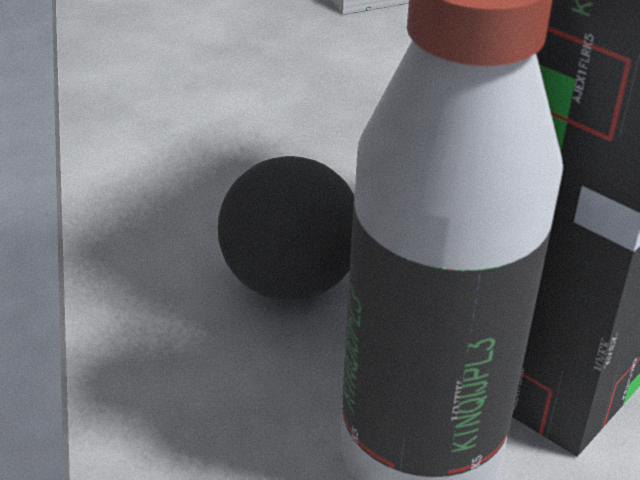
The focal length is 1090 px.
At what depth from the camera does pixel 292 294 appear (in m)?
0.35

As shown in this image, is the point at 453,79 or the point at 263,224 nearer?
the point at 453,79

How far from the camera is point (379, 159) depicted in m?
0.25

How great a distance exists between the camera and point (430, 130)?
0.24 m

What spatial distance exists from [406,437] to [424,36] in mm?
112

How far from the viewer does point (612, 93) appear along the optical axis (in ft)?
0.83

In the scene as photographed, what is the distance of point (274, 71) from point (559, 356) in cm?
22.7

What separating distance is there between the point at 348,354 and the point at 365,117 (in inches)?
7.28

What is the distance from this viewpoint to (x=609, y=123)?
0.26 meters

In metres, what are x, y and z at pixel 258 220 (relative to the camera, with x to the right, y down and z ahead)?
(-0.019, -0.006, 0.341)

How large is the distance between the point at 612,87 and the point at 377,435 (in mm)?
110

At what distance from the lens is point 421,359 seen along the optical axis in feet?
0.88

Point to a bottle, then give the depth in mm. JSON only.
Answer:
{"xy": [448, 243], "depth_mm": 245}

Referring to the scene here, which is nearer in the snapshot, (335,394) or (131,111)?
(335,394)

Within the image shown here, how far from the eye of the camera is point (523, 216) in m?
0.24

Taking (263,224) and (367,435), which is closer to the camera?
(367,435)

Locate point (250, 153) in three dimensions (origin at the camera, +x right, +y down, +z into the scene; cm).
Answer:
(-2.8, -3.5, 43.7)

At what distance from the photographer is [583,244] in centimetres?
28.1
